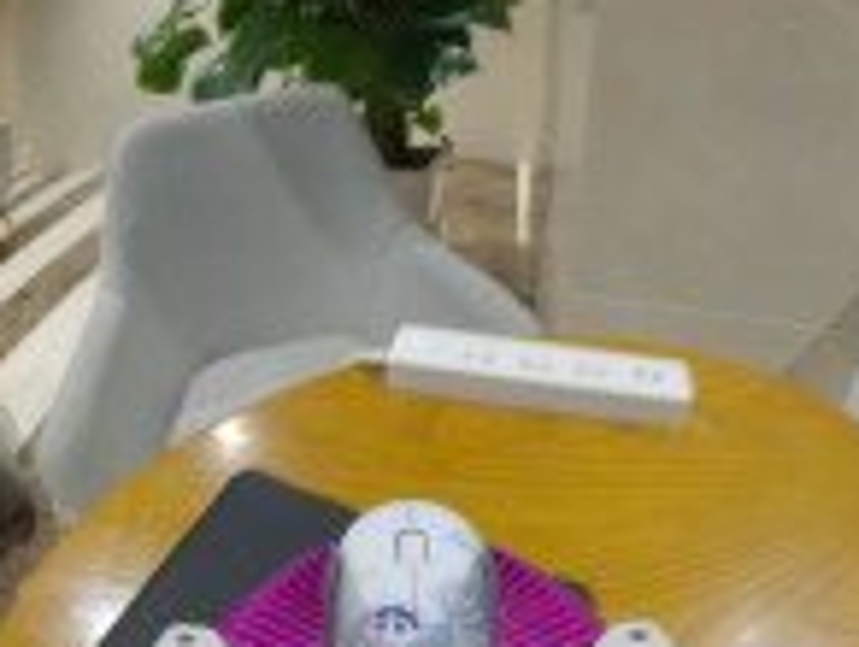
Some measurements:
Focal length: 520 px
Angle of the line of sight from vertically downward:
55 deg
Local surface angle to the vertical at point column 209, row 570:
89 deg
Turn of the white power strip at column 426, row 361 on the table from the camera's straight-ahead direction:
78 deg
